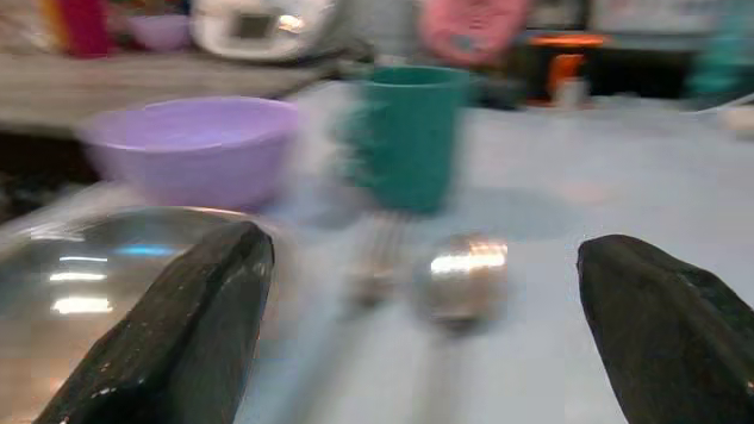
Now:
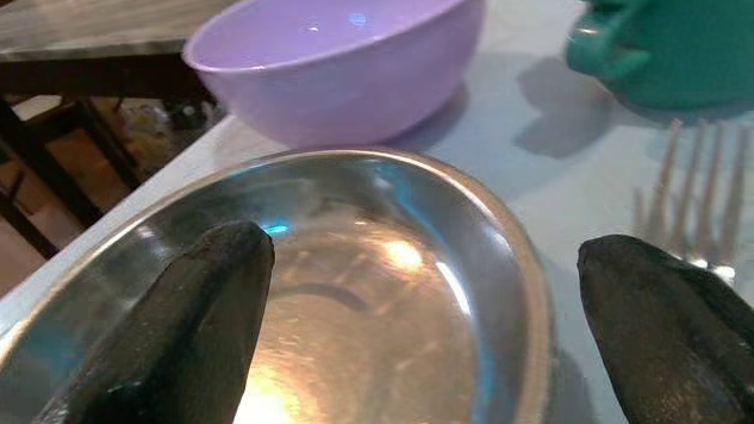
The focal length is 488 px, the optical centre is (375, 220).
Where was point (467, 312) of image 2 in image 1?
hidden
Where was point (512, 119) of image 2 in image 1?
[313, 208]
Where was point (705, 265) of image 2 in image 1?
[383, 273]
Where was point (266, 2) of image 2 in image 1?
[157, 113]
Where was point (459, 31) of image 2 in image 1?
[280, 149]
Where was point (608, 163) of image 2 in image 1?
[358, 233]
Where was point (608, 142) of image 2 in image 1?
[361, 223]
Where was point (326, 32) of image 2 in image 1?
[198, 139]
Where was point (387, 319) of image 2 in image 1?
hidden
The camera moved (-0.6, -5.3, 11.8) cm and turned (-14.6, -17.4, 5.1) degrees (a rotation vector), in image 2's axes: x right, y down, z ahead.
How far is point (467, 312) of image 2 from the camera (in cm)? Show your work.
In image 1: hidden, so can't triangulate
Estimated depth ≈ 13.3 cm
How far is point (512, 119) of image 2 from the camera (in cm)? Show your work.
In image 1: (313, 208)
Lens distortion: small
Without the rotation = (313, 208) rotated by (14.6, 17.4, -5.1) degrees = (457, 78)
Parallax in x = 457 - 512 = -55 px
Pixels from centre = 457 - 375 = 82 px
Depth = (focal length · move right - pixels from centre · move ahead) / parallax = (488 · (-0.6) - 82 · 11.8) / (-55) = (-292.8 - 967.6) / (-55) = -1260.4 / (-55) = 22.9 cm
